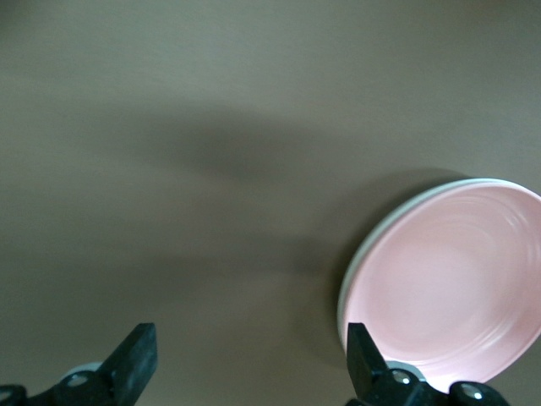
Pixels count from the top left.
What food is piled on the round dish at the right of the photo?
There's no food on the round dish; it is empty.
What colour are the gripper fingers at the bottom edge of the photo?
The gripper fingers are black.
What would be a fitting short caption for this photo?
Pink dish near a gripper
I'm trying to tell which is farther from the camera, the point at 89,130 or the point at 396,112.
The point at 396,112
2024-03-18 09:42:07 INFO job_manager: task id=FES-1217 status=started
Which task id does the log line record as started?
FES-1217
